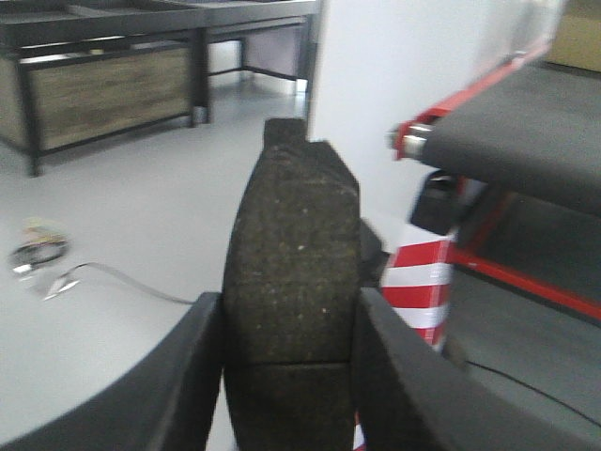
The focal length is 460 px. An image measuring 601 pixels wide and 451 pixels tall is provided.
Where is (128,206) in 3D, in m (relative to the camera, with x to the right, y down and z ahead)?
(-0.761, 0.008, 2.186)

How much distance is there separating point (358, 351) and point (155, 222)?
81.32 inches

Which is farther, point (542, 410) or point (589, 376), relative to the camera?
point (589, 376)

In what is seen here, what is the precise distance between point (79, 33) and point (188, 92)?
838 millimetres

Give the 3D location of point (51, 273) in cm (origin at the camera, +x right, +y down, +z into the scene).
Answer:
(-88.1, 25.7, 172.2)

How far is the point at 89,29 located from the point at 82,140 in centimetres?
57.7

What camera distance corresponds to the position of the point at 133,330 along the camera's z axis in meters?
1.500

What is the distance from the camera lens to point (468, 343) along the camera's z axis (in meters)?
1.541

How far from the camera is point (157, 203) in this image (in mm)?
2220

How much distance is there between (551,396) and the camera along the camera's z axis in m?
1.373

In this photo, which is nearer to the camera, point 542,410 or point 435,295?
point 435,295

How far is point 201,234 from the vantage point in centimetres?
201.5

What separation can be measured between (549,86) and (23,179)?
2.330 metres

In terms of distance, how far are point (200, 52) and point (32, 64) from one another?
41.66 inches

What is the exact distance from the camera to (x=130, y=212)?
213.6 centimetres

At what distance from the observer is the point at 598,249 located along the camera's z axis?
207.0 cm

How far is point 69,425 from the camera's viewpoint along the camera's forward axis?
0.208ft

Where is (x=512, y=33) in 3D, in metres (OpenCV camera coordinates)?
(0.803, -0.618, 1.681)

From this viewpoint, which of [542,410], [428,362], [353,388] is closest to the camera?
[428,362]

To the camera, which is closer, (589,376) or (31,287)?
(589,376)

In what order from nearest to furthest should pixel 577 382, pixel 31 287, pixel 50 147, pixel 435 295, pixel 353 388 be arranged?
pixel 353 388 → pixel 435 295 → pixel 577 382 → pixel 31 287 → pixel 50 147

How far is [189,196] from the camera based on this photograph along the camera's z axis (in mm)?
2294

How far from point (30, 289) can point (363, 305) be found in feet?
5.949
